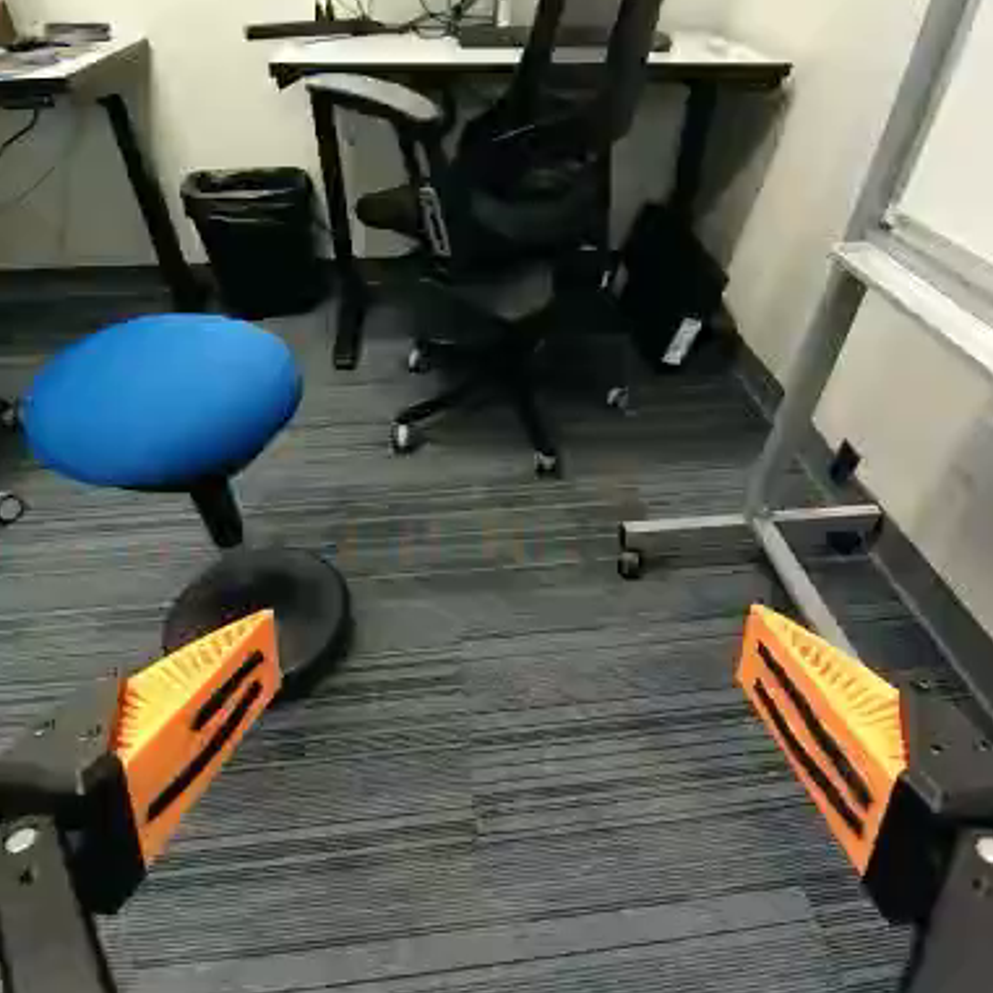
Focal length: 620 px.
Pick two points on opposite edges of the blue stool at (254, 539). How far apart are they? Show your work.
Physical span: about 60.6 cm
Opposite edges: (112, 328), (335, 659)
Span in pixels = sqrt((335 - 112)^2 + (659 - 328)^2) = 399 px
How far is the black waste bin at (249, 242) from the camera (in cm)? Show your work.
Physical span: about 33.4 cm
Opposite edges: (206, 249), (314, 232)
Span in pixels = sqrt((314 - 206)^2 + (249 - 232)^2) = 109 px
Distance = focal length * physical span / span in pixels = 620 * 33.4 / 109 = 190.0 cm
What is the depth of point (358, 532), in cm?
136.6
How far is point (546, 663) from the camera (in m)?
1.13
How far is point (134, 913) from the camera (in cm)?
83.2
